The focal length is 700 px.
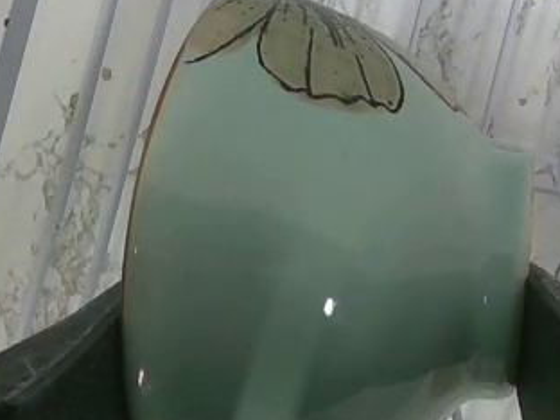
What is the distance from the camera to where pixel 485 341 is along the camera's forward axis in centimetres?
12.5

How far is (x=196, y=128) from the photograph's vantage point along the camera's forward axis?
4.25 inches

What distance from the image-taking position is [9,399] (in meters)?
0.08

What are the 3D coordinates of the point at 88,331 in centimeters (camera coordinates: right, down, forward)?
(-2.8, 1.8, 10.9)

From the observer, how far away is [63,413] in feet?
0.31

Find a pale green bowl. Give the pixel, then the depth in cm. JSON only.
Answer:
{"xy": [316, 289], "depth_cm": 10.8}

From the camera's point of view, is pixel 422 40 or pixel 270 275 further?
pixel 422 40

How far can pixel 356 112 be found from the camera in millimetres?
113

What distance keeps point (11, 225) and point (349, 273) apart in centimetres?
19.8

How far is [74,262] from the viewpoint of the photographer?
0.27 metres

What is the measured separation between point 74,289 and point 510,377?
183 mm

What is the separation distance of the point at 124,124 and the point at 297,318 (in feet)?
0.59

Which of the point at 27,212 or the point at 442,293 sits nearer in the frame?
the point at 442,293

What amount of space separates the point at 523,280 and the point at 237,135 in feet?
0.20

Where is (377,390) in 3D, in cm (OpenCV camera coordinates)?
(1.6, 2.9, 11.4)

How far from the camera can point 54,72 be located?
10.68 inches

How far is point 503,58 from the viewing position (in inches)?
9.99

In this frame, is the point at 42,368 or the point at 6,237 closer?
the point at 42,368
